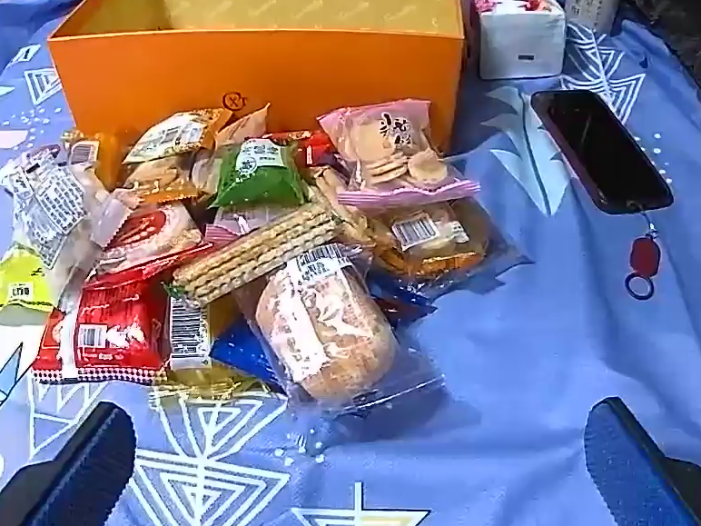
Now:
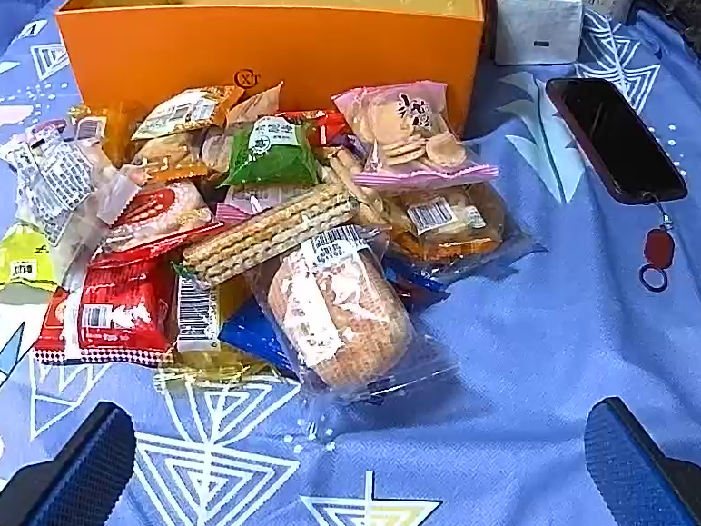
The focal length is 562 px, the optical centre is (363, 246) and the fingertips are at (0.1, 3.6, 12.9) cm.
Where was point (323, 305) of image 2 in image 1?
[308, 322]
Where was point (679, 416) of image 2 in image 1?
[665, 421]
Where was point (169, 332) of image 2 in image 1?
[162, 351]
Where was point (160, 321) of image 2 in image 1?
[153, 339]
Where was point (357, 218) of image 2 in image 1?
[341, 236]
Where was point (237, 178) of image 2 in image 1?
[225, 199]
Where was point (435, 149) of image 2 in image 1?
[417, 166]
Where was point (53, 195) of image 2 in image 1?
[47, 219]
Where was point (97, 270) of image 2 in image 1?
[92, 291]
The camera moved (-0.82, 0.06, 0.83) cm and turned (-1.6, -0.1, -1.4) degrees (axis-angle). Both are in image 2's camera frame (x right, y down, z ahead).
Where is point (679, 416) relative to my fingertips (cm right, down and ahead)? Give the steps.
Match in image 1: (665, 421)
Lens distortion: too large to triangulate
Depth ≈ 29.0 cm
Right of the camera ≈ 19.2 cm
Down from the camera ≈ 10.3 cm
Offset = (right, down, depth) − fingertips = (19.2, 10.3, 29.0) − (0.1, 3.6, 12.9) = (19.1, 6.7, 16.1) cm
Would the fingertips close on that exact spot? no
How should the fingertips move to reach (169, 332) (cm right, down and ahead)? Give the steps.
Match in image 1: (162, 351)
Lens distortion: small
Corrected for the turn = (162, 351) rotated by (1.6, 0.1, 1.4) degrees = (162, 330)
Shift in x = 162 − 169 = -7 px, too small to triangulate
Depth ≈ 32.0 cm
Right of the camera ≈ -11.6 cm
Down from the camera ≈ 5.2 cm
Offset = (right, down, depth) − fingertips = (-11.6, 5.2, 32.0) − (0.1, 3.6, 12.9) = (-11.7, 1.6, 19.1) cm
Would the fingertips close on that exact spot? no
